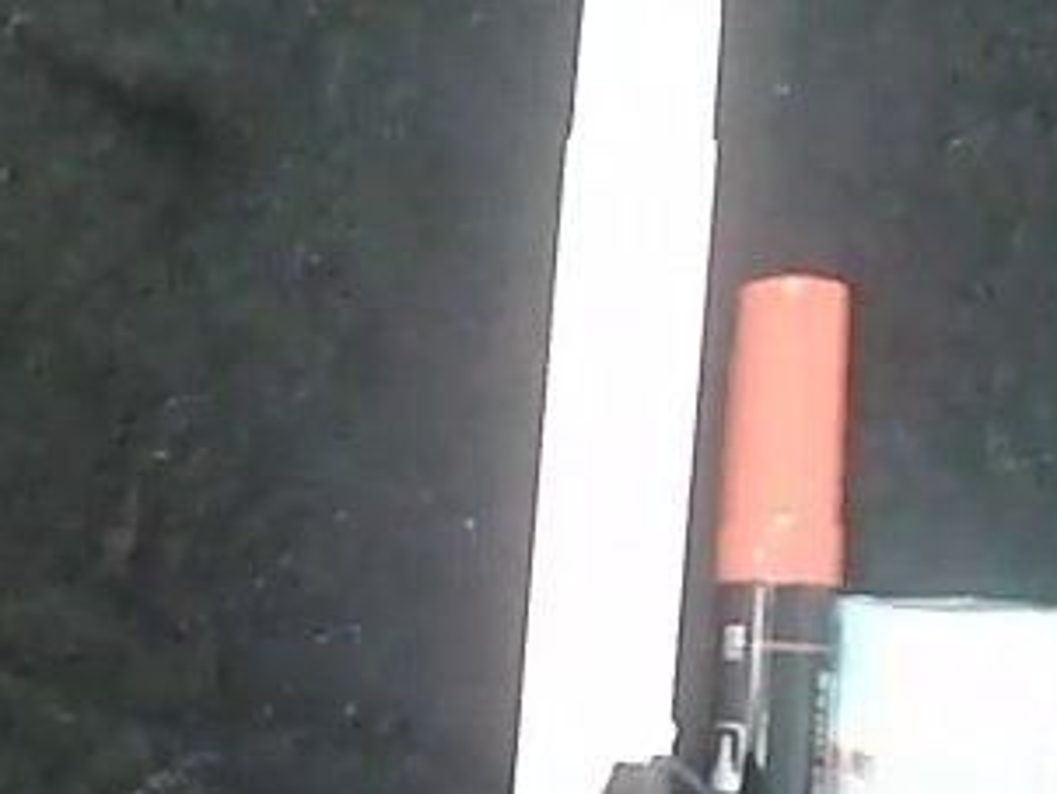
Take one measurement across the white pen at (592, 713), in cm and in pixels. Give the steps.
True size ≈ 1.3 cm
Edge pixels: (520, 708), (674, 720)
Size in pixels = √((674 − 520)² + (720 − 708)²) = 154 px
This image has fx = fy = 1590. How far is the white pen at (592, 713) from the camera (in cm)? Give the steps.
Distance = focal length × true size ÷ size in pixels = 1590 × 1.3 ÷ 154 = 13.4 cm
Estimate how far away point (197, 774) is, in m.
0.137
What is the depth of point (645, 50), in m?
0.135
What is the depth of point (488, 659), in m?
0.139
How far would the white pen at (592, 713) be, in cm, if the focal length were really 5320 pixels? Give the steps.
Distance = focal length × true size ÷ size in pixels = 5320 × 1.3 ÷ 154 = 44.9 cm
